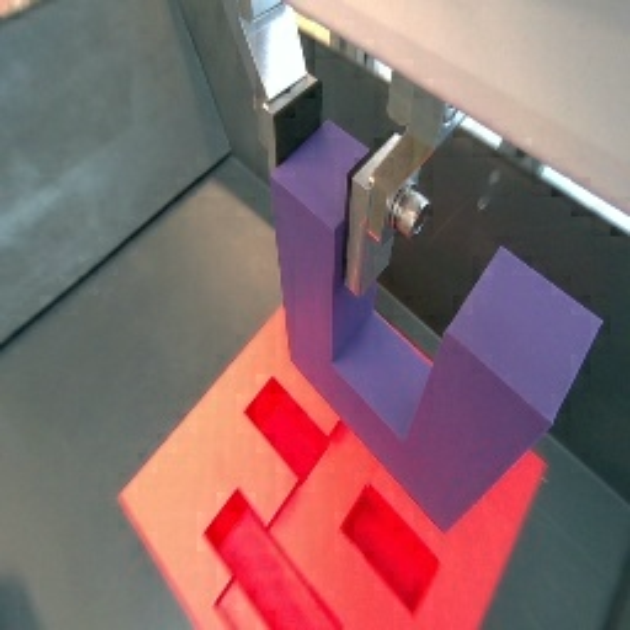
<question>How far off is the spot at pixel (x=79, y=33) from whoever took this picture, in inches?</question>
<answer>approx. 17.2 in</answer>
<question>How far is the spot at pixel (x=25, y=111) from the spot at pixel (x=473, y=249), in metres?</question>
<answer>approx. 0.476 m</answer>
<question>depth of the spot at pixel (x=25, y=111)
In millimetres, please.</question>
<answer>approx. 412 mm</answer>
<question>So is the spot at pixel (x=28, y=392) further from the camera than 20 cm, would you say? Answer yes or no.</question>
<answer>yes</answer>
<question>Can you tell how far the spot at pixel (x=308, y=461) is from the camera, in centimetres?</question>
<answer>approx. 33.7 cm</answer>
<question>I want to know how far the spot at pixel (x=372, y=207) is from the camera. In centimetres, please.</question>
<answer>approx. 11.4 cm</answer>
